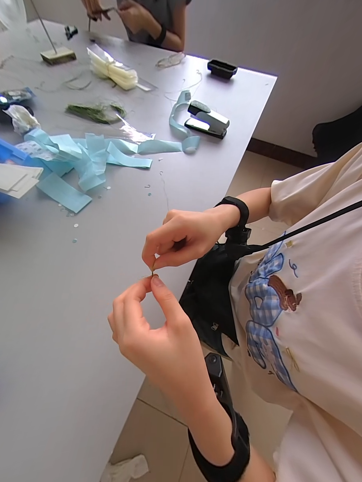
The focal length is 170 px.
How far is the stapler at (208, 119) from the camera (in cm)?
45.9
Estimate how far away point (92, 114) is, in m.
0.489
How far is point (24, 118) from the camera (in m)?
0.391
